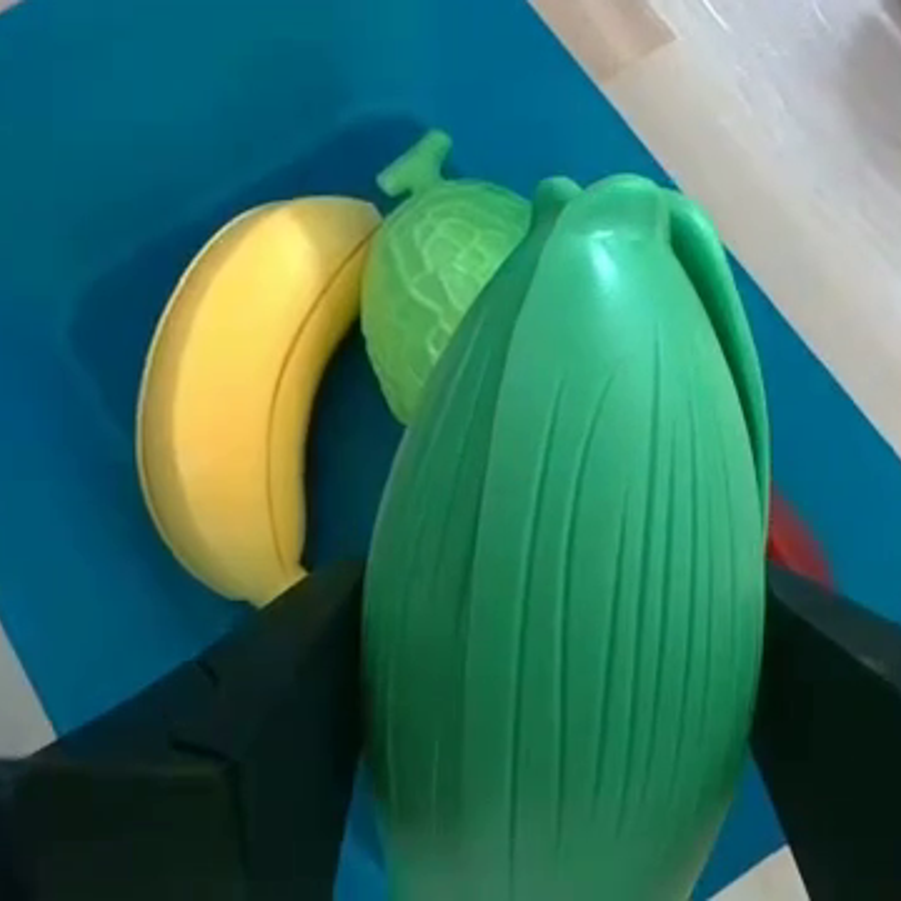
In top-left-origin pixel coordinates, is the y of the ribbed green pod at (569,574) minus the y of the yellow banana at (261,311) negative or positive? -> positive
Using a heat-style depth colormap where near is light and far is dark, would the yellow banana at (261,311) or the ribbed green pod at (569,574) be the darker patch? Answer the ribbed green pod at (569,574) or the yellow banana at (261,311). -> the yellow banana
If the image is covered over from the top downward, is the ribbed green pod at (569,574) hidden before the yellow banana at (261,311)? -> no
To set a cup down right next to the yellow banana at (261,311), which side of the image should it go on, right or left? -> left
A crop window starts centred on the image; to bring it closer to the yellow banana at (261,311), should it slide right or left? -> left
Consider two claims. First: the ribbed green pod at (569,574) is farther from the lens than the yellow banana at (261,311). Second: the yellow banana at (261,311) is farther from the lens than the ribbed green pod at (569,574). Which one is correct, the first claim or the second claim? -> the second claim
